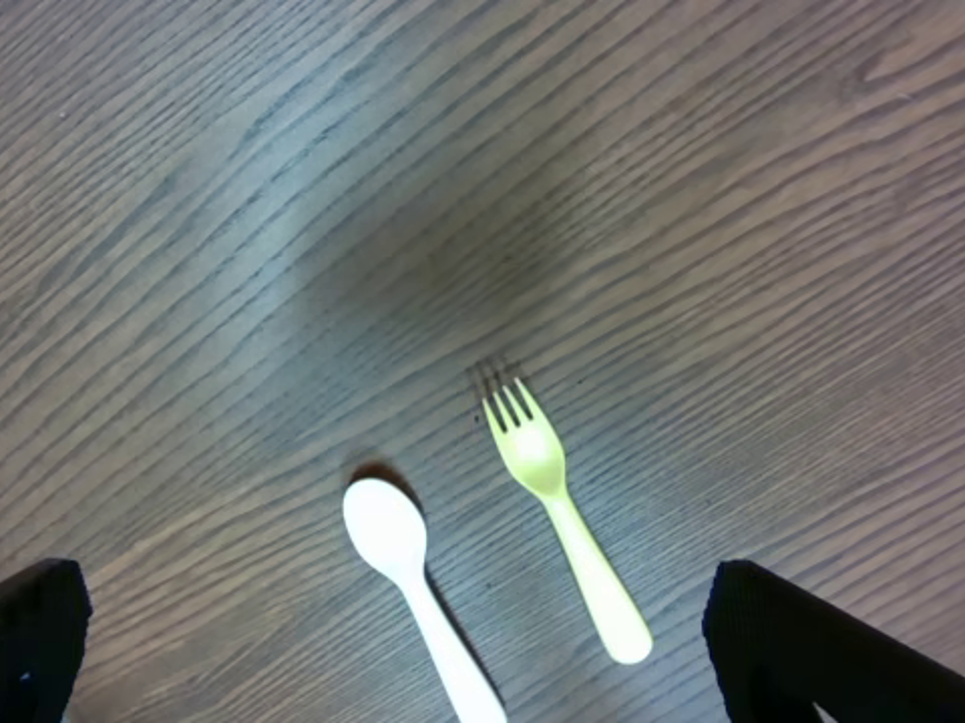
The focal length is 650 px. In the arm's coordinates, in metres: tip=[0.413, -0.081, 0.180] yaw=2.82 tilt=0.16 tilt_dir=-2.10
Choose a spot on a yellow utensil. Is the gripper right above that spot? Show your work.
Yellow utensil: at (527, 442)
Going straight down, the gripper lands at: (374, 323)
Error right in the image ≈ 0.066 m
Error up in the image ≈ -0.051 m
Image right, in the arm's axes = (cos(yaw), sin(yaw)) = (cos(2.82), sin(2.82)) = (-0.949, 0.316)
Image up, in the arm's axes = (-sin(yaw), cos(yaw)) = (-0.316, -0.949)
Move = error right × image right + error up × image up = 0.066 × (-0.949, 0.316) + (-0.051) × (-0.316, -0.949) = (-0.047, 0.069) m
Goal = tip + move = (0.413, -0.081) + (-0.047, 0.069) = (0.366, -0.012) m
Distance to move = √((-0.047)² + 0.069²) = 0.083 m
Lined up (within 0.02 m)? 0.083 ≥ 0.02, so no
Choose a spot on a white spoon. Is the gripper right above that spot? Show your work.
White spoon: at (380, 513)
Going straight down, the gripper lands at: (374, 323)
Error right in the image ≈ 0.003 m
Error up in the image ≈ -0.084 m
Image right, in the arm's axes = (cos(yaw), sin(yaw)) = (cos(2.82), sin(2.82)) = (-0.949, 0.316)
Image up, in the arm's axes = (-sin(yaw), cos(yaw)) = (-0.316, -0.949)
Move = error right × image right + error up × image up = 0.003 × (-0.949, 0.316) + (-0.084) × (-0.316, -0.949) = (0.024, 0.081) m
Goal = tip + move = (0.413, -0.081) + (0.024, 0.081) = (0.437, 0.000) m
Distance to move = √(0.024² + 0.081²) = 0.084 m
Lined up (within 0.02 m)? 0.084 ≥ 0.02, so no
